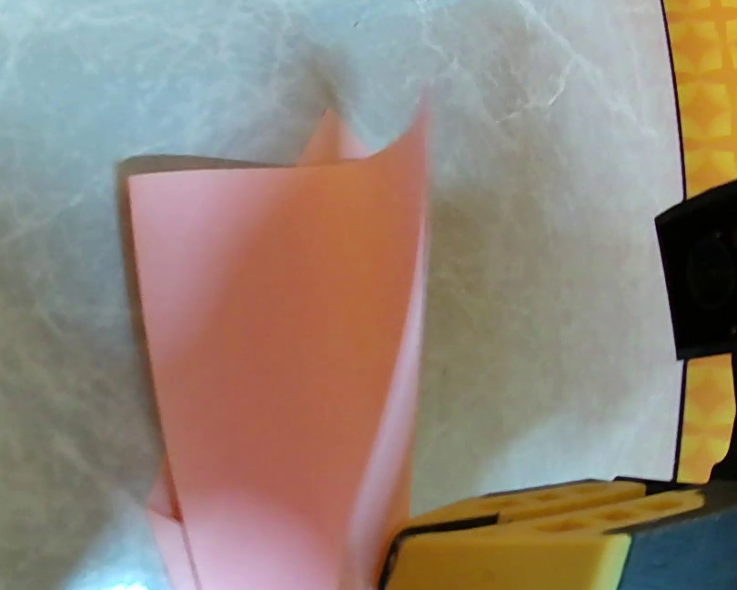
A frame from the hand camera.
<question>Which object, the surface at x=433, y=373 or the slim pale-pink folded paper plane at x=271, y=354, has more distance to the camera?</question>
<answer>surface at x=433, y=373</answer>
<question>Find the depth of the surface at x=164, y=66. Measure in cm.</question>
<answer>10.6</answer>
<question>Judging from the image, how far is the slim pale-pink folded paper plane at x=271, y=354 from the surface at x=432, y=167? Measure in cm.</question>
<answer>7.9</answer>
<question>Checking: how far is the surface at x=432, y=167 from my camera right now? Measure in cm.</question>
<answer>17.5</answer>
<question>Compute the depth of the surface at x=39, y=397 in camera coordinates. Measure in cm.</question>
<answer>8.9</answer>
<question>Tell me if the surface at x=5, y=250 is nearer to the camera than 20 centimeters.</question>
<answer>yes</answer>
